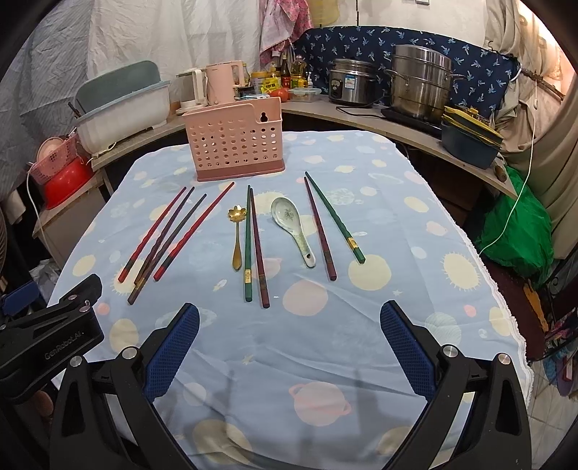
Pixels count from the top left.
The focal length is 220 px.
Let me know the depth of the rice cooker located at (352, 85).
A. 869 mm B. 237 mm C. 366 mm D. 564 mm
A.
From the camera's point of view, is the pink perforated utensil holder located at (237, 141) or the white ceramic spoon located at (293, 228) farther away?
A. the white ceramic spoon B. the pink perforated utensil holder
B.
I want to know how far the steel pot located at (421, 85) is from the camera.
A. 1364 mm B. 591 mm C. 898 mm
B.
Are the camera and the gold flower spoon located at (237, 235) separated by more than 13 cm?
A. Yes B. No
A.
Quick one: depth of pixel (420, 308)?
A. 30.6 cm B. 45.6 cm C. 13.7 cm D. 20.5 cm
D.
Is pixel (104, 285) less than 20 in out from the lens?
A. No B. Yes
B.
